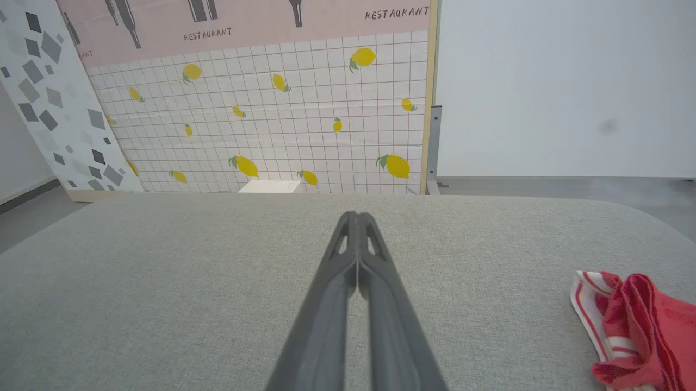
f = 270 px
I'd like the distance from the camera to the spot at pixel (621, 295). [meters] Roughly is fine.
0.21 meters.

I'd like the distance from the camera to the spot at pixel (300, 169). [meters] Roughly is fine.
1.01 meters.

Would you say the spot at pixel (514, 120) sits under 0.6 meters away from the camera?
Nope.

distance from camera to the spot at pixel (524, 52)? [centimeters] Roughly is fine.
86 centimeters.

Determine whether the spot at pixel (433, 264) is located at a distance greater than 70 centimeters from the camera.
Nope.

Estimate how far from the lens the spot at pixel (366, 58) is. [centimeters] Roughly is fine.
79 centimeters.

